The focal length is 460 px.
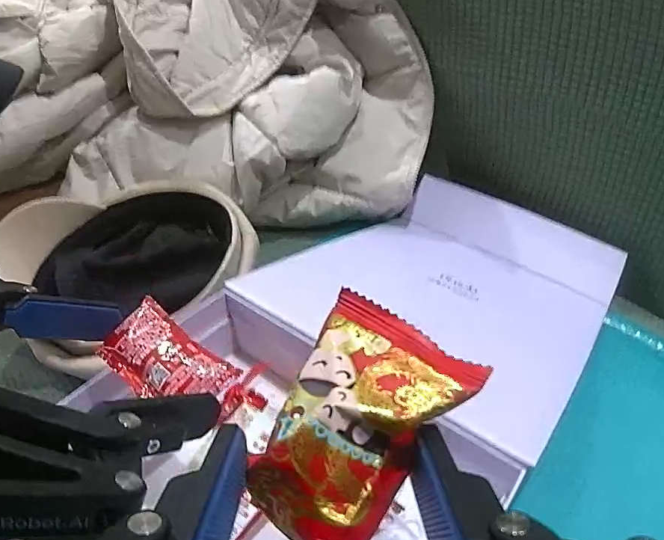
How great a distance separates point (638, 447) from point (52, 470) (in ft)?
1.055

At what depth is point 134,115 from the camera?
0.429m

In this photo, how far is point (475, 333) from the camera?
0.282 meters

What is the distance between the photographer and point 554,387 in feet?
0.784

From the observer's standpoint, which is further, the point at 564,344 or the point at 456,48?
the point at 456,48

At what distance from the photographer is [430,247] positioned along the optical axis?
402 mm

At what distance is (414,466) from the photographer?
0.107m

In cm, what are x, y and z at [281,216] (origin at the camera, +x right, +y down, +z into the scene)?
(-5.0, -5.3, 45.4)

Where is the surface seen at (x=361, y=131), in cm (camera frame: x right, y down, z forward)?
(2.9, -13.8, 44.2)

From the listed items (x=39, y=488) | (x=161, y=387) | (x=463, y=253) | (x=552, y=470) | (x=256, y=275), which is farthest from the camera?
(x=463, y=253)

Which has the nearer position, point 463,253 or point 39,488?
point 39,488

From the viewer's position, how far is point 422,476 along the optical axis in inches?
3.90

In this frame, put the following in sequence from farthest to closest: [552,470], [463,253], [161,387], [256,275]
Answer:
[463,253] > [256,275] > [552,470] > [161,387]

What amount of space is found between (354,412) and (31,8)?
2.101ft

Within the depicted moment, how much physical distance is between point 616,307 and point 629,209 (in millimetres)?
89

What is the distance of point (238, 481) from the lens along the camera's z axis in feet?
0.341

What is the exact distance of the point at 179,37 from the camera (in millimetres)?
415

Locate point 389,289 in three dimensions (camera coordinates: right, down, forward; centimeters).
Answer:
(4.1, 1.4, 32.2)

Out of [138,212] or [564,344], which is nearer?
[564,344]

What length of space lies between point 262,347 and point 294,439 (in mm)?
202

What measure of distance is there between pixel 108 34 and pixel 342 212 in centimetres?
33.5

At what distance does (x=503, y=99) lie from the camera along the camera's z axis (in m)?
0.398

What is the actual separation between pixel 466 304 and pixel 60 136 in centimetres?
45.1
